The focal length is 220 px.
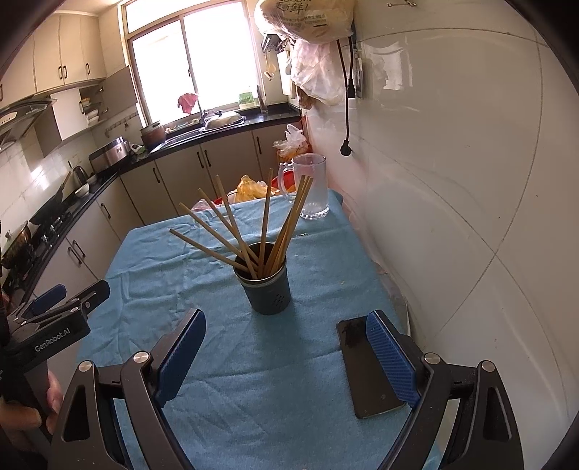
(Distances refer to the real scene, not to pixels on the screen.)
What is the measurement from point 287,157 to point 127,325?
1166 millimetres

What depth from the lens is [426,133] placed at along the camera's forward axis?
0.29 meters

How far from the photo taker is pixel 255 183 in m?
0.95

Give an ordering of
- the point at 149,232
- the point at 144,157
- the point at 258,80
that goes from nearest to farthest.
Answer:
1. the point at 149,232
2. the point at 144,157
3. the point at 258,80

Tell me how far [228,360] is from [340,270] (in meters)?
0.26

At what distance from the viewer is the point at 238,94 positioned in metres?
1.54

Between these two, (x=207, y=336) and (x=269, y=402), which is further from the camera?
(x=207, y=336)

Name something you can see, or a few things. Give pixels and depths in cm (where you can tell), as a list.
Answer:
- counter (325, 277): 41.8 cm
- clear glass mug (315, 189)
- dark holder (268, 289): 32.4 cm
- black phone (366, 369): 27.3 cm
- chopsticks (232, 231)

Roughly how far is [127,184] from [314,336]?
174.9cm

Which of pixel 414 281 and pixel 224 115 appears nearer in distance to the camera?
pixel 414 281

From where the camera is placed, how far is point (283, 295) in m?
0.36

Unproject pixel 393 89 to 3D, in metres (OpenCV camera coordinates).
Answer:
(0.224, -0.334, 0.327)

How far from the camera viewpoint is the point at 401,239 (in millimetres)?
489

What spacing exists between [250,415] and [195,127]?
79.57 inches

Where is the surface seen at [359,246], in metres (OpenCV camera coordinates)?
(0.160, -0.008, 0.463)

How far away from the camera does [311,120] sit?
105.1 cm

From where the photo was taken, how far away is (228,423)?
9.39 inches

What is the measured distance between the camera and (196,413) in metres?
0.25
